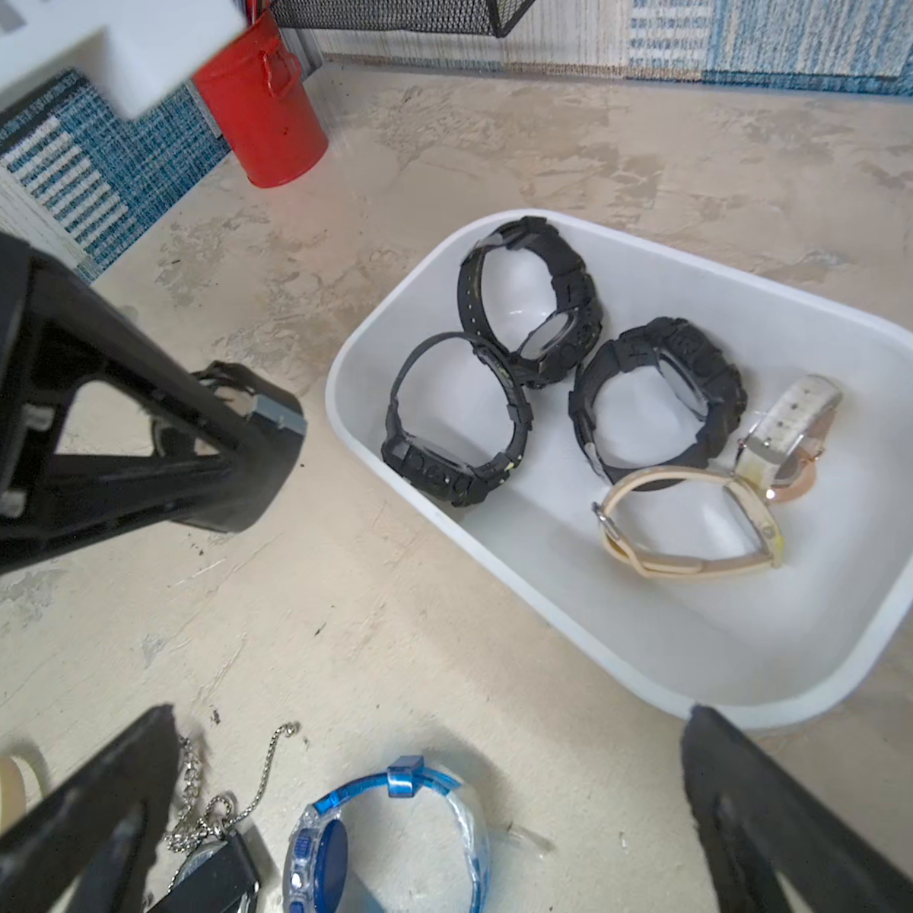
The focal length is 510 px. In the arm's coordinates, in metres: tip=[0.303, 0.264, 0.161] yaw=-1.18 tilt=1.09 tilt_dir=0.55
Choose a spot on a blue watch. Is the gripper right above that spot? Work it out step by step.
Blue watch: pixel (315, 876)
Going straight down, the gripper lands at: (534, 794)
Gap right in the image ≈ -0.082 m
Gap up in the image ≈ -0.026 m
Image right, in the arm's axes = (cos(yaw), sin(yaw)) = (cos(-1.18), sin(-1.18)) = (0.381, -0.925)
Image up, in the arm's axes = (-sin(yaw), cos(yaw)) = (0.925, 0.381)
Move = gap right * image right + gap up * image up = -0.082 * (0.381, -0.925) + (-0.026) * (0.925, 0.381) = (-0.055, 0.066) m
New position = tip + move = (0.303, 0.264) + (-0.055, 0.066) = (0.248, 0.330) m
Length of the move = sqrt((-0.055)^2 + 0.066^2) = 0.086 m
Lined up (within 0.02 m)? 0.086 >= 0.02, so no
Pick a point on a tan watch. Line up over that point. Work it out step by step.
Tan watch: pixel (782, 448)
Going straight down, the gripper lands at: (534, 794)
Gap right in the image ≈ 0.113 m
Gap up in the image ≈ 0.105 m
Image right, in the arm's axes = (cos(yaw), sin(yaw)) = (cos(-1.18), sin(-1.18)) = (0.381, -0.925)
Image up, in the arm's axes = (-sin(yaw), cos(yaw)) = (0.925, 0.381)
Move = gap right * image right + gap up * image up = 0.113 * (0.381, -0.925) + 0.105 * (0.925, 0.381) = (0.140, -0.065) m
New position = tip + move = (0.303, 0.264) + (0.140, -0.065) = (0.443, 0.199) m
Length of the move = sqrt(0.140^2 + (-0.065)^2) = 0.154 m
Lined up before the move (within 0.02 m)? 0.154 >= 0.02, so no
